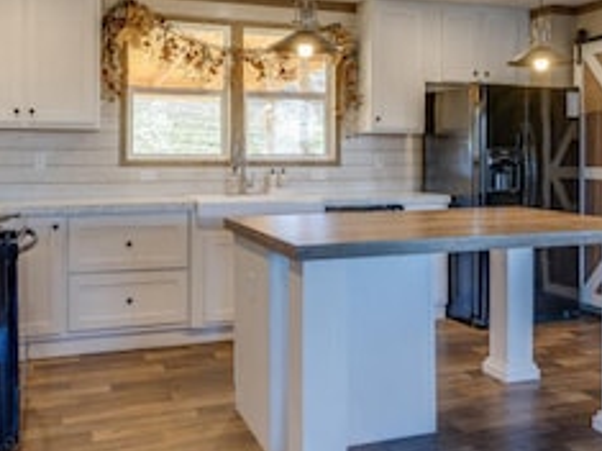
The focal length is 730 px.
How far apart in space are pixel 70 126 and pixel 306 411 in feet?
9.11

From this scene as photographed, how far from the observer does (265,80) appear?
5.20 metres

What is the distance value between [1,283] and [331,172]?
2.97m

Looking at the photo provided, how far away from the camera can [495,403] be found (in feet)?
11.7

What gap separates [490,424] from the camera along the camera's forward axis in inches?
130

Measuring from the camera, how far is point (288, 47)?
3163 mm

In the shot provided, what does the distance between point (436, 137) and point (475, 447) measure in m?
2.79

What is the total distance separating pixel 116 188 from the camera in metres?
4.93

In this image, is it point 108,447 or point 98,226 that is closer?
point 108,447

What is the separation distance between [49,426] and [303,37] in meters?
2.02

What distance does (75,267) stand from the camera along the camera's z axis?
4376 mm

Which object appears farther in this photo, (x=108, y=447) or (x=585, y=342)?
(x=585, y=342)

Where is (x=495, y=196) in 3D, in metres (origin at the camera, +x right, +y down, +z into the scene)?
(1.35, -0.22, 5.03)

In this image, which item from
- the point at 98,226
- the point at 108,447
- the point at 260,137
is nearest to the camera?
the point at 108,447

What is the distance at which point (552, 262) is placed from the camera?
17.3ft

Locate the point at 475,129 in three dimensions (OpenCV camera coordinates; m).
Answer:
(1.19, -0.67, 4.90)

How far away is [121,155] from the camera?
493 centimetres

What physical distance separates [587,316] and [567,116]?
4.81 ft

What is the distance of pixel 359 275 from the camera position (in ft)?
10.1

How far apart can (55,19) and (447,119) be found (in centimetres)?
271

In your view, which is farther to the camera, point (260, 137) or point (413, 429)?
point (260, 137)

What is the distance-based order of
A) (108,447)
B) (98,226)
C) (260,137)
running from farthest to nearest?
1. (260,137)
2. (98,226)
3. (108,447)

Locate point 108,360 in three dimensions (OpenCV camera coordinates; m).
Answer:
(-1.10, 0.75, 4.36)
